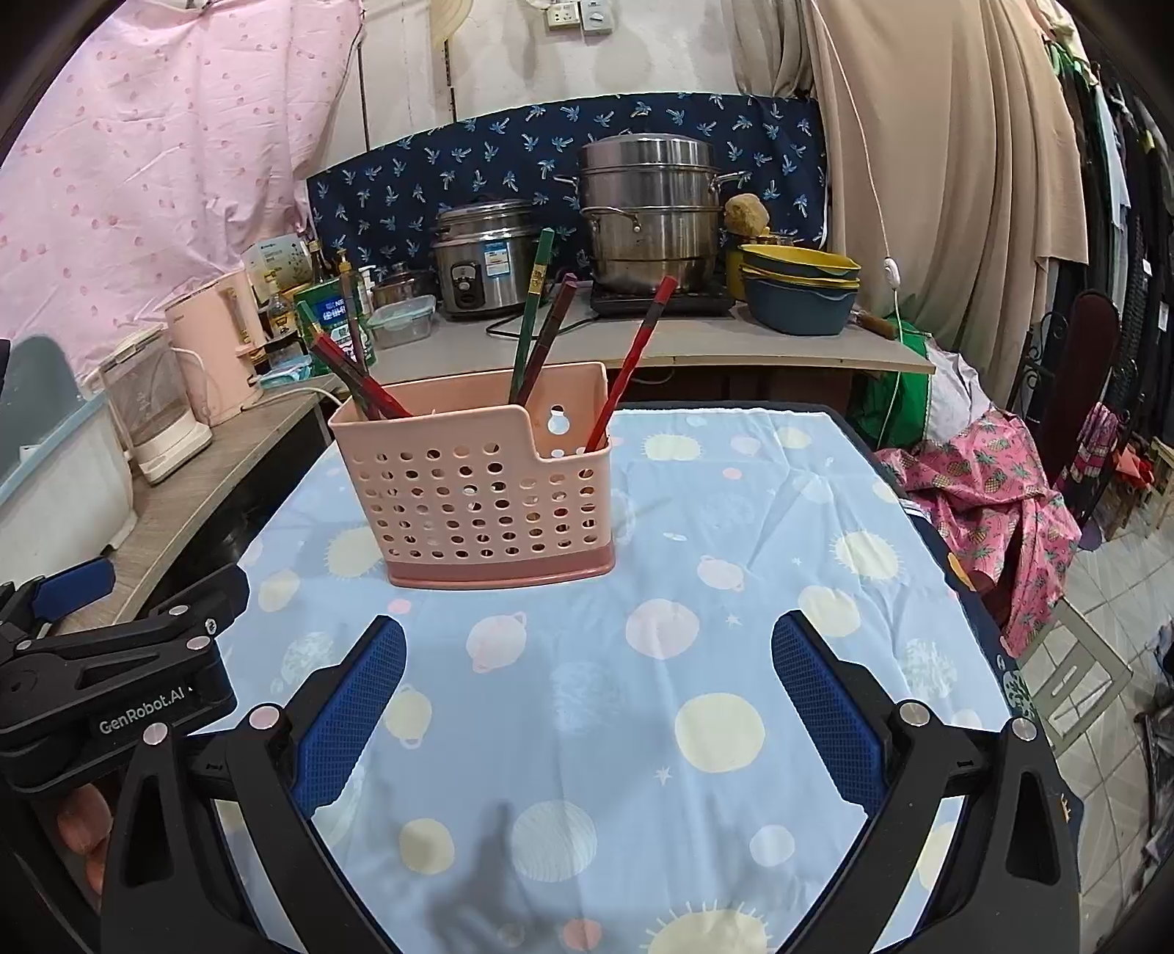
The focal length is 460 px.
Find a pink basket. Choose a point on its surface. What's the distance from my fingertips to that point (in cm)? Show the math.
Where the fingertips would meet: pixel (593, 619), depth ≈ 12.9 cm
Pink basket: pixel (475, 492), depth ≈ 29.0 cm
Ahead = object depth - fingertip depth = 29.0 - 12.9 = 16.1 cm
Right of the fingertips ≈ -7.6 cm
Down from the fingertips ≈ -3.7 cm
Total distance = √(ahead² + right² + down²) = √(16.1² + (-7.6)² + (-3.7)²) = 18.2 cm
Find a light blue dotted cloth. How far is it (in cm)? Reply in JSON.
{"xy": [588, 763], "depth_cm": 22.2}
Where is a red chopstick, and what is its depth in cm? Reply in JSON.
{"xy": [666, 289], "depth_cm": 28.1}
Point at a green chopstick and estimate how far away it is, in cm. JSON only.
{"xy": [548, 233], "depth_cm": 22.0}
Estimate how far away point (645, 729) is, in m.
0.237
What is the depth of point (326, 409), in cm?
71.9
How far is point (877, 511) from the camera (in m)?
0.369
